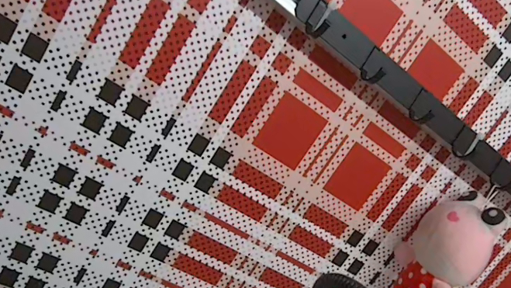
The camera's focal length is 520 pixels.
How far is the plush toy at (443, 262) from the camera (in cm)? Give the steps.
Actual size ~ 8.9 cm
Endpoints: (410, 237), (469, 282)
Apparent size = sqrt((469 - 410)**2 + (282 - 237)**2) = 74 px
Distance = focal length * actual size / apparent size = 520 * 8.9 / 74 = 62.5 cm
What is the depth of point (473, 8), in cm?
61.4
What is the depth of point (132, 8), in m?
0.511
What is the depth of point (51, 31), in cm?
49.8
